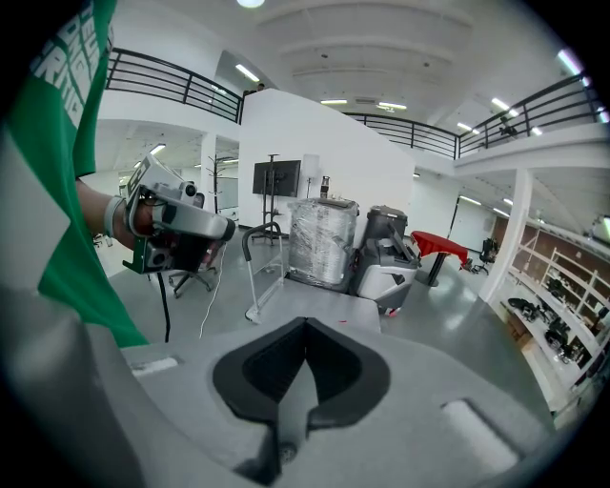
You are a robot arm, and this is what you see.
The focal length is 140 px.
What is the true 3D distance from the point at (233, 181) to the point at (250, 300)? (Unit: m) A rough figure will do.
3.5 m
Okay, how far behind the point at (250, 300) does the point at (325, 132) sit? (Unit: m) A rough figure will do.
0.9 m
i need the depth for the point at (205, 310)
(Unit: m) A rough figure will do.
1.2 m
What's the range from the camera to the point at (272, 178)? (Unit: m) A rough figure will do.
2.6 m
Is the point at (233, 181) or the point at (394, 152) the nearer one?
The point at (394, 152)
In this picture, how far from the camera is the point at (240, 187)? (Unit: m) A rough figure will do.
3.4 m
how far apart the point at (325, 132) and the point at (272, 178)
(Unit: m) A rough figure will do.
1.4 m
